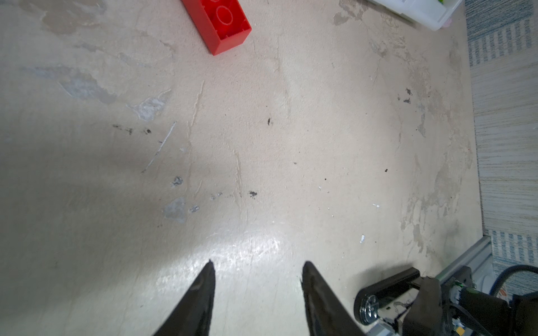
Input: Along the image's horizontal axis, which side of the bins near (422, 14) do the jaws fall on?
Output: left
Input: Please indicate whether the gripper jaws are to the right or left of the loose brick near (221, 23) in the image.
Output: right
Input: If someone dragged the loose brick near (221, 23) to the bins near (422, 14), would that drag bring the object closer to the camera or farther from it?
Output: farther
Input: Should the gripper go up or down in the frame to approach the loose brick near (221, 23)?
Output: up
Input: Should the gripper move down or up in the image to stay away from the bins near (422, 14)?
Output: down
